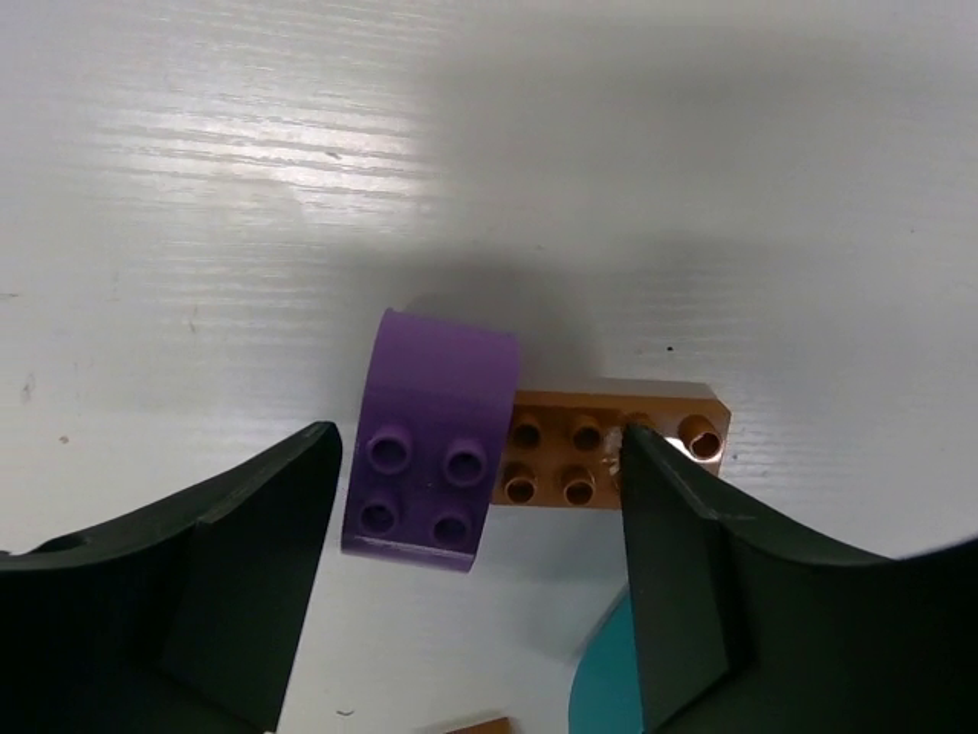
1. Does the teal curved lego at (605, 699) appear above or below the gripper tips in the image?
below
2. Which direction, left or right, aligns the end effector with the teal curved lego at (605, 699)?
right
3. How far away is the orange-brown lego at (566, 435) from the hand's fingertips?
2.9 cm
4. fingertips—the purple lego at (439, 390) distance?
3.0 cm
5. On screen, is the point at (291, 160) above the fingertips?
yes
